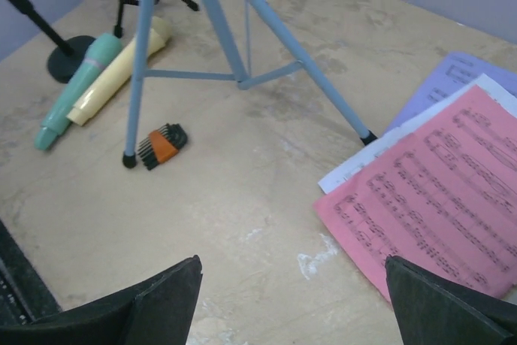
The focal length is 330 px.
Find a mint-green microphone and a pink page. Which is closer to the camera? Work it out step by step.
Mint-green microphone: at (105, 48), depth ≈ 57.1 cm
Pink page: at (476, 195), depth ≈ 39.8 cm
Comparison: 39.8 < 57.1
Answer: pink page
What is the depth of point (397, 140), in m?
0.432
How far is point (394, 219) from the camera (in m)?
0.396
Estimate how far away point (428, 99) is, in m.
0.465
